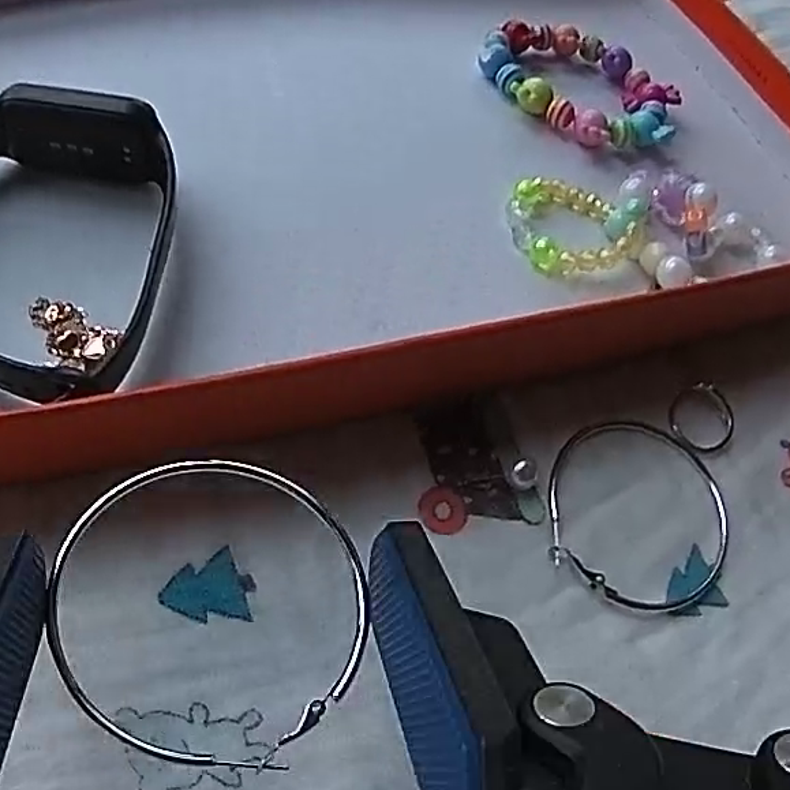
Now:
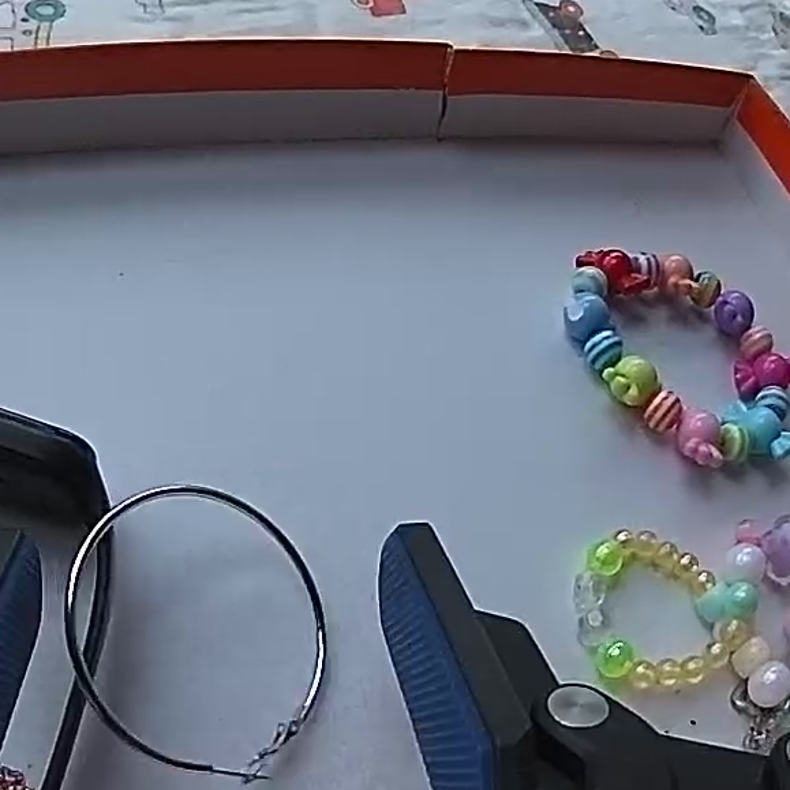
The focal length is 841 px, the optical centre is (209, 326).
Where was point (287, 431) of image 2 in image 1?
[284, 129]
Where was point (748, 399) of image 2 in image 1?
[632, 111]
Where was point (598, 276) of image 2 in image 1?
[502, 36]
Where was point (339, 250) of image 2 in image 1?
[310, 33]
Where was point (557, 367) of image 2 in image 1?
[477, 94]
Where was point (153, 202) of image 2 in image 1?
[174, 14]
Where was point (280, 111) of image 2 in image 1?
out of view
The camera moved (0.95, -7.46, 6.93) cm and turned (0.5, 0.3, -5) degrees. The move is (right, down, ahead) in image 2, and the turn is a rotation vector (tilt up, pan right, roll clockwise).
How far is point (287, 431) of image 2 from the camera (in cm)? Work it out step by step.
Same point in image 1: (284, 129)
Lens distortion: small
Without the rotation = (284, 129) rotated by (-0.5, -0.3, 5) degrees = (296, 144)
Disparity in y = 144 - 431 = -287 px
Pixels from centre = 144 - 326 = -182 px
Depth = (focal length · move down - pixels from centre · move ahead) / disparity = (841 · (-7.46) - (-182) · 6.93) / (-287) = (-6273.86 - (-1261.26)) / (-287) = -5012.6 / (-287) = 17.5 cm
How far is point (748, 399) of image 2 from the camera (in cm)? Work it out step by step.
Same point in image 1: (632, 111)
Lens distortion: too large to triangulate
Depth ≈ 18.1 cm
